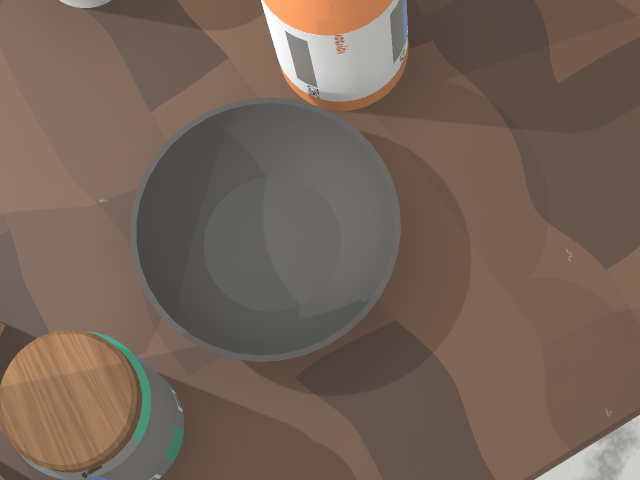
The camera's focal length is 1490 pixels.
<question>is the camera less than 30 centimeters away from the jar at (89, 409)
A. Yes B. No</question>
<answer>B</answer>
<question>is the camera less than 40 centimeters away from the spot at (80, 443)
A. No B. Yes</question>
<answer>A</answer>
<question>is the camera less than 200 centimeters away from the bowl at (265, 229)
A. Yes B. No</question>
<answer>A</answer>
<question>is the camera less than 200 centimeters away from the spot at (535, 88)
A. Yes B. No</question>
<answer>A</answer>
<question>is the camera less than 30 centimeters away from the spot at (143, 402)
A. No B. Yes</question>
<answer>A</answer>
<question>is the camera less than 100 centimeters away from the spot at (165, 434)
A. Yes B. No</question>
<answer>A</answer>
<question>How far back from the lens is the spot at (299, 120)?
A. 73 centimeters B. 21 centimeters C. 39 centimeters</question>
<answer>A</answer>
